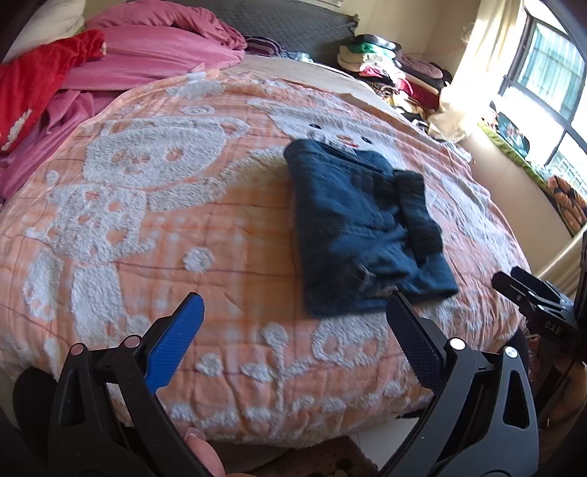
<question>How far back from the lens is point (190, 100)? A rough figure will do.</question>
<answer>406 mm.</answer>
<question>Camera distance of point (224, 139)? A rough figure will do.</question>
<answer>295 mm.</answer>
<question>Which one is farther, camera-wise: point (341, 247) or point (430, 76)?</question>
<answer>Point (430, 76).</answer>
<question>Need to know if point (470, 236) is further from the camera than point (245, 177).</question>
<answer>Yes.</answer>
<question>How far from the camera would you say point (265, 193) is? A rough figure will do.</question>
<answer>242 mm.</answer>
